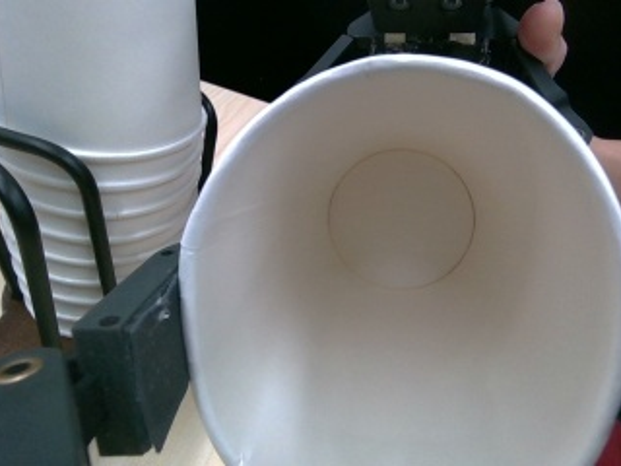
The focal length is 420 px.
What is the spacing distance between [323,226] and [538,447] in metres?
0.094

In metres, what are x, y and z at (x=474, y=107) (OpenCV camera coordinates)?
(0.030, -0.023, 0.074)

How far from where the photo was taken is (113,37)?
150 mm

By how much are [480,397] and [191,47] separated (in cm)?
16.5

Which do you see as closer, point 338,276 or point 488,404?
point 488,404

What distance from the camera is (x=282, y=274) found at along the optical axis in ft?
0.367

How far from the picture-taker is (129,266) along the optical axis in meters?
0.206

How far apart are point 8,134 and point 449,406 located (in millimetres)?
169

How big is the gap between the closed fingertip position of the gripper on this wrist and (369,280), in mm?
47

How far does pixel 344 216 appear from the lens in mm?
153

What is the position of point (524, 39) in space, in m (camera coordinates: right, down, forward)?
(0.088, -0.080, 0.167)

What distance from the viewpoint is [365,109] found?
8.4cm

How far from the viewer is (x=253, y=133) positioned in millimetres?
70

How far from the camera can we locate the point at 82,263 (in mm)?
196

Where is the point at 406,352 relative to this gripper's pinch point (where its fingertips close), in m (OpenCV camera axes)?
(0.010, 0.026, 0.003)

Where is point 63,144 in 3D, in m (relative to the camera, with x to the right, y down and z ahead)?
(-0.092, -0.033, 0.163)

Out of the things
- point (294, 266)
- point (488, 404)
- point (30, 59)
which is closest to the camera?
point (488, 404)

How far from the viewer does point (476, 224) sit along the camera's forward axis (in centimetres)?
13.5

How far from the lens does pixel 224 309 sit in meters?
0.085

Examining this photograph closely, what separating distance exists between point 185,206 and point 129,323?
0.158 metres

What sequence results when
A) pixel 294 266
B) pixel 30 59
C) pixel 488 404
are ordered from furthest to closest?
pixel 30 59, pixel 294 266, pixel 488 404

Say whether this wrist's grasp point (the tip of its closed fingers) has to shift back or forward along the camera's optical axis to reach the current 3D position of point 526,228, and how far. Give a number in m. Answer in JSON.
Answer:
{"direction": "back", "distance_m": 0.023}

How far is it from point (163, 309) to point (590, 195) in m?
0.072

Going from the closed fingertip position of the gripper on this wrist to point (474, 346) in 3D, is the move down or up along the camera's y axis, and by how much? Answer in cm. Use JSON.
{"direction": "down", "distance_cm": 2.1}

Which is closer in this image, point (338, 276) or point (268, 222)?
point (268, 222)

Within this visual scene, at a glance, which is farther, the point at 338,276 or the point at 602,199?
the point at 338,276

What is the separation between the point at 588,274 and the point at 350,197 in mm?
90
